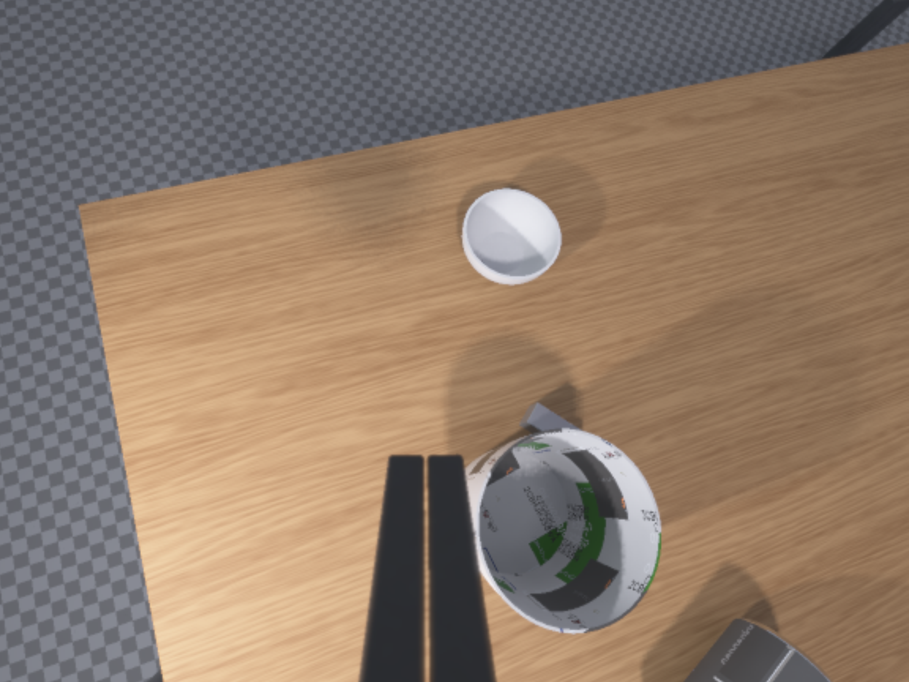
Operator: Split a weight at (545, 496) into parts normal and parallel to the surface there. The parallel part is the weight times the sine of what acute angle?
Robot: About 0 degrees.
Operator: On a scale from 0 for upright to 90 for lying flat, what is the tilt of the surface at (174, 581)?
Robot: About 90 degrees.
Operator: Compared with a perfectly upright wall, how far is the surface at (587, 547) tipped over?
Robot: About 3 degrees.
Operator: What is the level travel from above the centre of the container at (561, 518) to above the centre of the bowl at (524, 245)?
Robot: About 25 centimeters.
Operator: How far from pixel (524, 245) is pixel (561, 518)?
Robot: About 26 centimeters.
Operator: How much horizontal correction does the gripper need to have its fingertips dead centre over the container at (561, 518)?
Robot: About 11 centimeters.
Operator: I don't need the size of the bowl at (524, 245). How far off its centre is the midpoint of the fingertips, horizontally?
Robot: About 25 centimeters.
